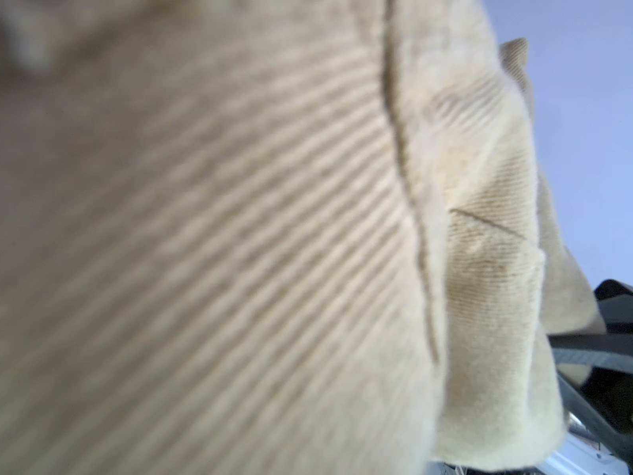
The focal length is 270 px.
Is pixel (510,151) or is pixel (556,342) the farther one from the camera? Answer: Pixel (556,342)
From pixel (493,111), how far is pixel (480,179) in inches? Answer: 0.7 inches
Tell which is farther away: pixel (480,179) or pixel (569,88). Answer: Pixel (569,88)
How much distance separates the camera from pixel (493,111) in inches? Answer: 2.9 inches
